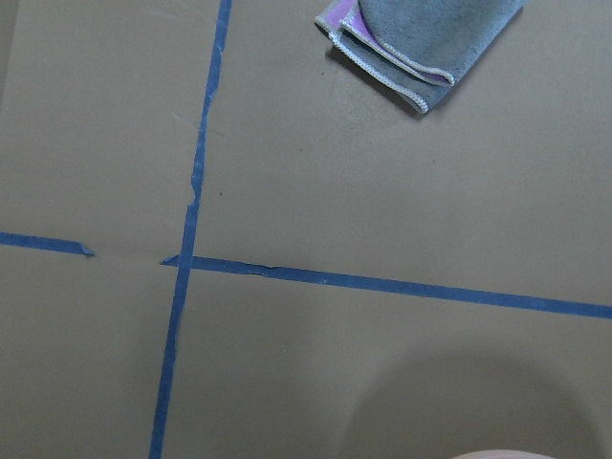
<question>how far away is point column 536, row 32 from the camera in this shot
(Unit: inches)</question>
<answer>14.4 in.</answer>
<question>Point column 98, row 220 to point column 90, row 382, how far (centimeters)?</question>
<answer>I'd say 12.8 cm.</answer>
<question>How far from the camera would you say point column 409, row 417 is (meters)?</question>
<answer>Depth: 0.339 m.</answer>
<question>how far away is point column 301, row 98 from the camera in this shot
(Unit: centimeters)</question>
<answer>About 36.5 cm from the camera.</answer>
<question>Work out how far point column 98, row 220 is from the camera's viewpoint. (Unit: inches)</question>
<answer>I'd estimate 14.1 in.</answer>
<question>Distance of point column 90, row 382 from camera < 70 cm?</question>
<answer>yes</answer>
